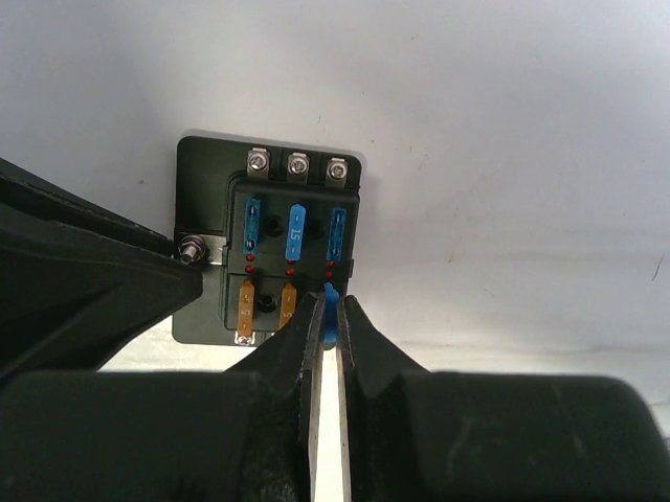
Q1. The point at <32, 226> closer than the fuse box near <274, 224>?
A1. Yes.

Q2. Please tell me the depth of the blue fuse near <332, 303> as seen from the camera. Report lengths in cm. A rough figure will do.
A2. The depth is 13 cm.

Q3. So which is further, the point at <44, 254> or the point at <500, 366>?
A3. That's the point at <500, 366>.

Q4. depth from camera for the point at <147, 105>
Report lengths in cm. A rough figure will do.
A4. 15 cm or so.

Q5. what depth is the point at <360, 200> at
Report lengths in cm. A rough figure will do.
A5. Depth: 17 cm.

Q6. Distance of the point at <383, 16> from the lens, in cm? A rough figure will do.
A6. That's 15 cm.

